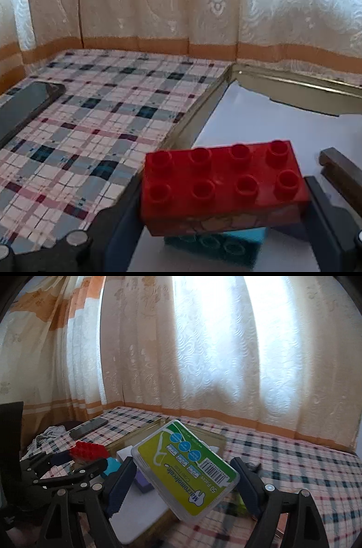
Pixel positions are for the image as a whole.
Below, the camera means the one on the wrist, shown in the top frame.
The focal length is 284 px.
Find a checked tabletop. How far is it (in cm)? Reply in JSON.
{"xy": [83, 136], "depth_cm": 28.6}
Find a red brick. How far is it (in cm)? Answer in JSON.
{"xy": [224, 187], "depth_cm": 10.0}
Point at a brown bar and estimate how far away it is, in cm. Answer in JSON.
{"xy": [360, 192], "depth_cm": 20.2}
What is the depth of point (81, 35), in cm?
51.3
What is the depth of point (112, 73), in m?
0.425
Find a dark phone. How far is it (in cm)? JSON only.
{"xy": [15, 123], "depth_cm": 28.4}
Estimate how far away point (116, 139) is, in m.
0.286
